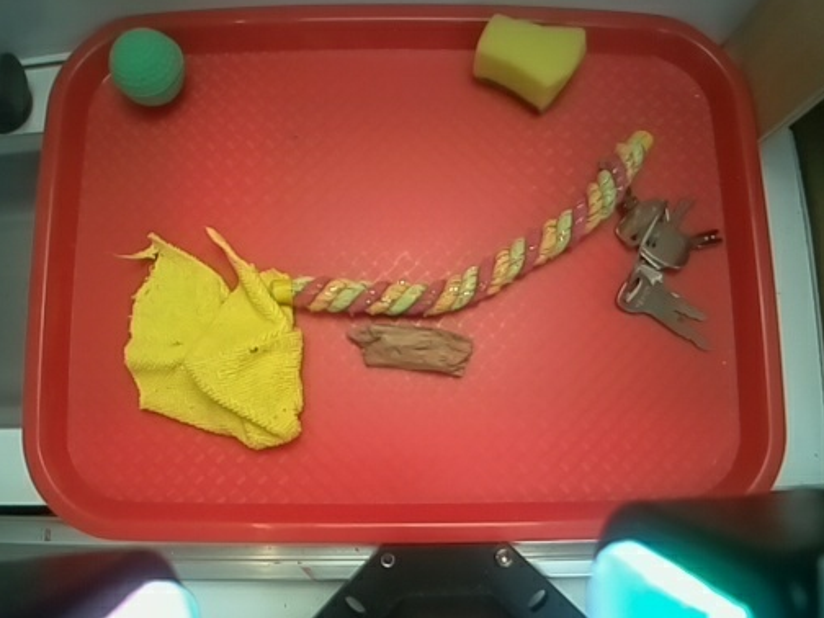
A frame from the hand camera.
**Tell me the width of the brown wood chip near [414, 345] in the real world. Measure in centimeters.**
approx. 2.3 centimeters

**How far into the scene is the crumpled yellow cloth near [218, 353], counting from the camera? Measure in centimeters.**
approx. 28.3 centimeters

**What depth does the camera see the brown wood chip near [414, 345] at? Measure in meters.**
approx. 0.286 meters

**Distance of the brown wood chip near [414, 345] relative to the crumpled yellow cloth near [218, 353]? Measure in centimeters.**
approx. 10.3 centimeters

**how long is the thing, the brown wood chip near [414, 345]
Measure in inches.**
approx. 2.6 inches

